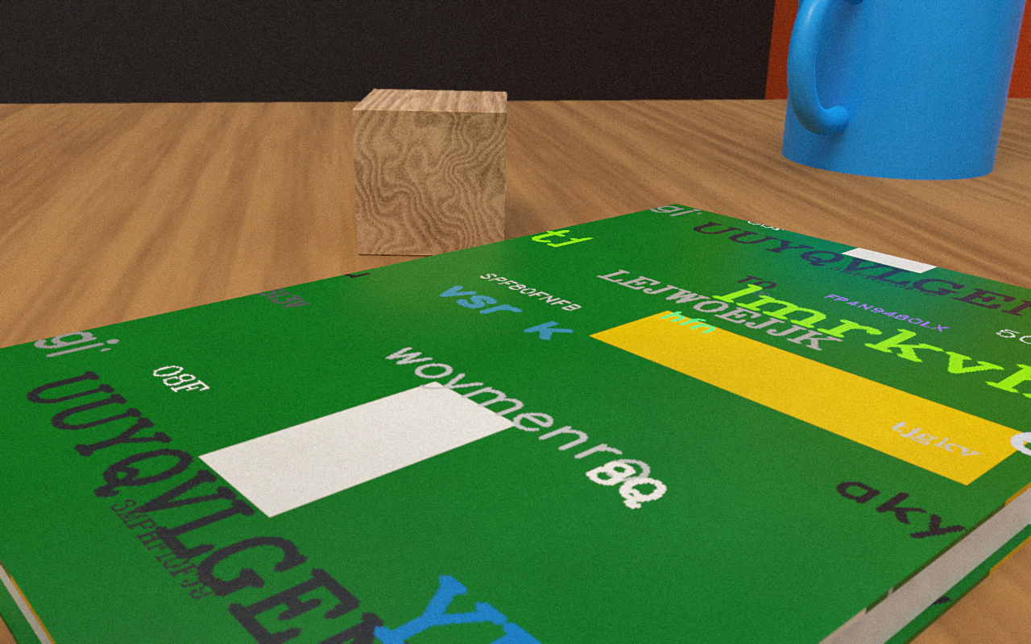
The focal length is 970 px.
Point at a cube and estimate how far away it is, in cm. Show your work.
Pixel: (428, 171)
Edges: (354, 173), (505, 173)
Apparent span = 505 - 354 = 151 px
True span ≈ 4.0 cm
Depth = focal length * true span / apparent span = 970 * 4.0 / 151 = 25.7 cm
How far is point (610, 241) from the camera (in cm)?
24.4
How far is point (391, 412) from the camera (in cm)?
14.9
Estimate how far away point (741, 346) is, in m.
0.179
